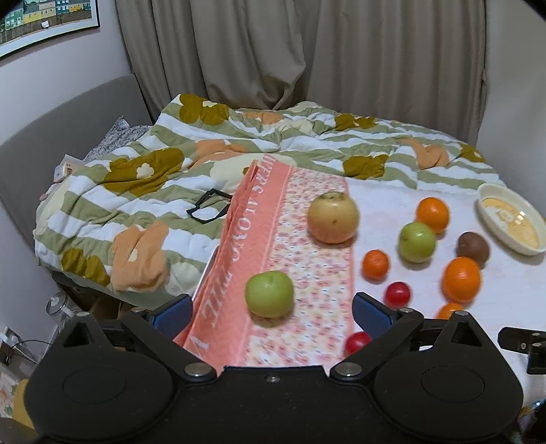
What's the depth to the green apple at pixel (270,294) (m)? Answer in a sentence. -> Measured from the camera, the green apple at pixel (270,294) is 0.249 metres away.
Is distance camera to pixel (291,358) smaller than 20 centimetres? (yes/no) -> no
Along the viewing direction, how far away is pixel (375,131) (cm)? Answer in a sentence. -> Along the camera's viewing axis, pixel (375,131) is 106.7 centimetres out.
